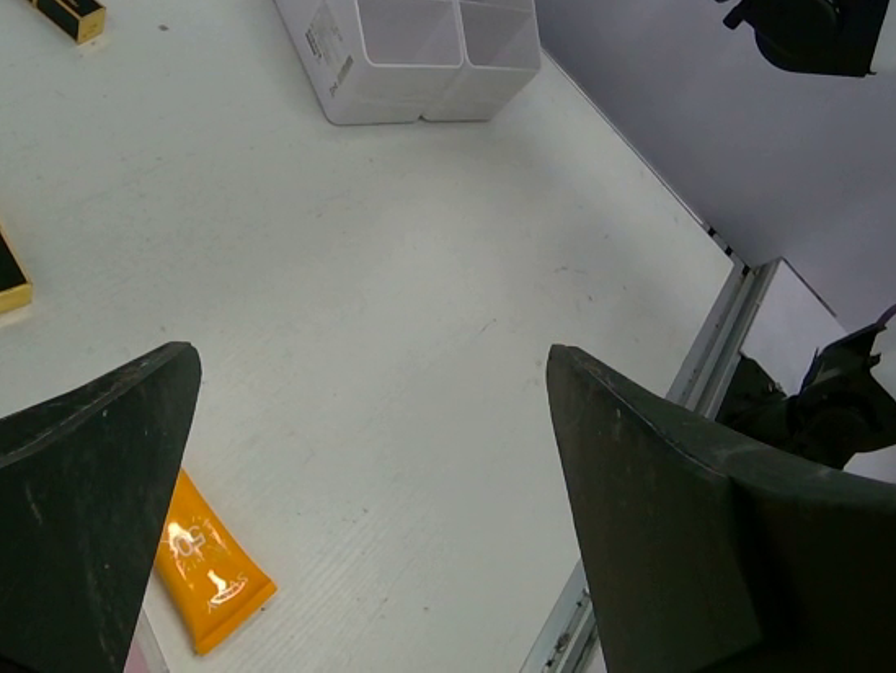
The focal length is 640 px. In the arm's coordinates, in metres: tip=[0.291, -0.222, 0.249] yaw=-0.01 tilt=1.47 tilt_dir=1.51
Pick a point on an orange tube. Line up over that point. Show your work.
Orange tube: pixel (211, 575)
Spot straight below the gripper: (178, 534)
Error right in the image ≈ 0.019 m
Error up in the image ≈ -0.017 m
Image right, in the arm's axes = (cos(yaw), sin(yaw)) = (cos(-0.01), sin(-0.01)) = (1.000, -0.010)
Image up, in the arm's axes = (-sin(yaw), cos(yaw)) = (0.010, 1.000)
Move = error right * image right + error up * image up = 0.019 * (1.000, -0.010) + (-0.017) * (0.010, 1.000) = (0.019, -0.017) m
Goal = tip + move = (0.291, -0.222) + (0.019, -0.017) = (0.310, -0.239) m
Length of the move = sqrt(0.019^2 + (-0.017)^2) = 0.025 m
Already lined up (within 0.02 m)? 0.025 >= 0.02, so no
